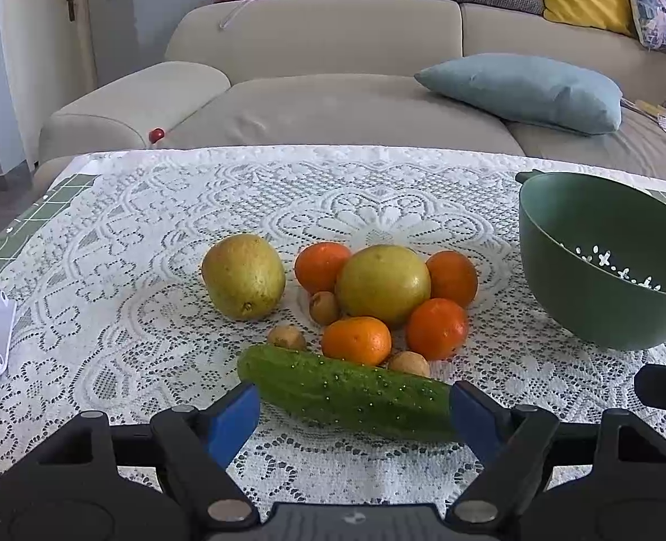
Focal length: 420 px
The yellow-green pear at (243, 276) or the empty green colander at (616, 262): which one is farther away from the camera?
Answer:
the empty green colander
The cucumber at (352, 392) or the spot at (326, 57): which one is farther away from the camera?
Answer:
the spot at (326, 57)
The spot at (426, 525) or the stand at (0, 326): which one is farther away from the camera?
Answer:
the stand at (0, 326)
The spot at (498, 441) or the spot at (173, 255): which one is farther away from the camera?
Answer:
the spot at (173, 255)
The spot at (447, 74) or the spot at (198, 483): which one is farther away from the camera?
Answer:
the spot at (447, 74)
